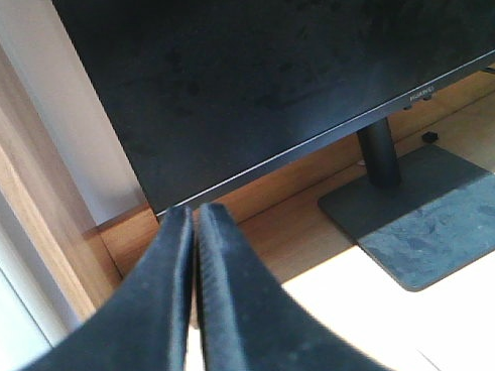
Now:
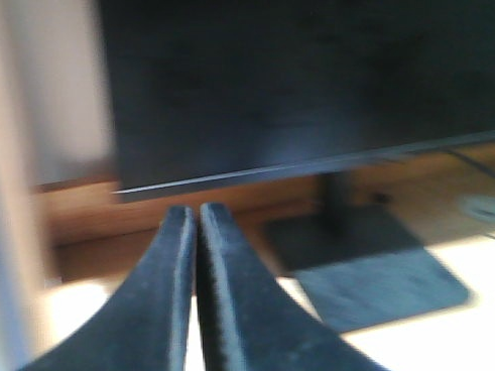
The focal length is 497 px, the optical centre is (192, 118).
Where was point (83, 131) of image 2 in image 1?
[114, 164]
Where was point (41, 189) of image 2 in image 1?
[93, 230]
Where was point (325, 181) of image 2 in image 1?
[363, 139]
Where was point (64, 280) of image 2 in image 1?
hidden
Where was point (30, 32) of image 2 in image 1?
[34, 88]
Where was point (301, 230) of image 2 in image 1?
[356, 194]
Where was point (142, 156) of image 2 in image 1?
[169, 173]
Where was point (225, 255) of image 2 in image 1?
on the gripper
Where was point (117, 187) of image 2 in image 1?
[154, 210]
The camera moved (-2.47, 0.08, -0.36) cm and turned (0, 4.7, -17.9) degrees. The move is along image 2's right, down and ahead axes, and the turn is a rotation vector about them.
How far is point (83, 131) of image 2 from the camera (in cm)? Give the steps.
In image 1: (114, 164)
Lens distortion: small
With the camera's turn undone = (114, 164) rotated by (0, -4.7, 17.9) degrees = (62, 132)
Disparity in x = 62 - 83 = -21 px
Pixels from centre = 62 - 192 = -130 px
Depth = (focal length * move right - pixels from centre * move ahead) / disparity = (497 * (-2.47) - (-130) * (-0.36)) / (-21) = (-1227.59 - 46.8) / (-21) = -1274.39 / (-21) = 60.7 cm
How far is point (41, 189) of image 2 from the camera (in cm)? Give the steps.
In image 1: (93, 230)
Lens distortion: small
With the camera's turn undone = (93, 230) rotated by (0, -4.7, 17.9) degrees = (20, 189)
Disparity in x = 20 - 41 = -21 px
Pixels from centre = 20 - 192 = -172 px
Depth = (focal length * move right - pixels from centre * move ahead) / disparity = (497 * (-2.47) - (-172) * (-0.36)) / (-21) = (-1227.59 - 61.92) / (-21) = -1289.51 / (-21) = 61.4 cm
